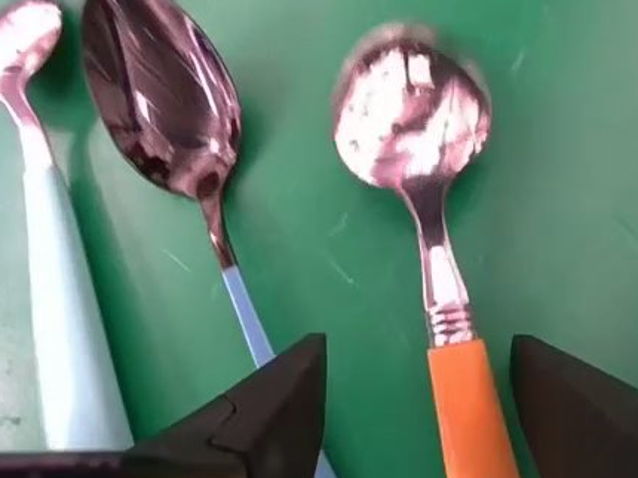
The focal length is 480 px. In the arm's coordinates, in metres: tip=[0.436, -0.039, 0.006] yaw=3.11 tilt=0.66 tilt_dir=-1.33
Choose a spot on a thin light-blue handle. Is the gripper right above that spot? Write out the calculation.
Thin light-blue handle: pixel (248, 315)
Spot straight below the gripper: (421, 354)
Gap right in the image: about -0.046 m
Gap up in the image: about 0.012 m
Image right, in the arm's axes = (cos(yaw), sin(yaw)) = (cos(3.11), sin(3.11)) = (-1.000, 0.032)
Image up, in the arm's axes = (-sin(yaw), cos(yaw)) = (-0.032, -1.000)
Move = gap right * image right + gap up * image up = -0.046 * (-1.000, 0.032) + 0.012 * (-0.032, -1.000) = (0.046, -0.013) m
Goal = tip + move = (0.436, -0.039) + (0.046, -0.013) = (0.482, -0.052) m
Distance to move = sqrt(0.046^2 + (-0.013)^2) = 0.048 m
Lined up (within 0.02 m)? 0.048 >= 0.02, so no
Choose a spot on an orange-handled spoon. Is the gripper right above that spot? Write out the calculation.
Orange-handled spoon: pixel (469, 429)
Spot straight below the gripper: (421, 354)
Gap right in the image: about 0.011 m
Gap up in the image: about -0.017 m
Image right, in the arm's axes = (cos(yaw), sin(yaw)) = (cos(3.11), sin(3.11)) = (-1.000, 0.032)
Image up, in the arm's axes = (-sin(yaw), cos(yaw)) = (-0.032, -1.000)
Move = gap right * image right + gap up * image up = 0.011 * (-1.000, 0.032) + (-0.017) * (-0.032, -1.000) = (-0.010, 0.017) m
Goal = tip + move = (0.436, -0.039) + (-0.010, 0.017) = (0.426, -0.022) m
Distance to move = sqrt((-0.010)^2 + 0.017^2) = 0.01972 m
Lined up (within 0.02 m)? 0.01972 < 0.02, so yes
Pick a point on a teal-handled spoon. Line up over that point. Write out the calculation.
Teal-handled spoon: pixel (25, 58)
Spot straight below the gripper: (421, 354)
Gap right in the image: about -0.133 m
Gap up in the image: about 0.105 m
Image right, in the arm's axes = (cos(yaw), sin(yaw)) = (cos(3.11), sin(3.11)) = (-1.000, 0.032)
Image up, in the arm's axes = (-sin(yaw), cos(yaw)) = (-0.032, -1.000)
Move = gap right * image right + gap up * image up = -0.133 * (-1.000, 0.032) + 0.105 * (-0.032, -1.000) = (0.130, -0.109) m
Goal = tip + move = (0.436, -0.039) + (0.130, -0.109) = (0.566, -0.148) m
Distance to move = sqrt(0.130^2 + (-0.109)^2) = 0.170 m
Lined up already (within 0.02 m)? 0.170 >= 0.02, so no
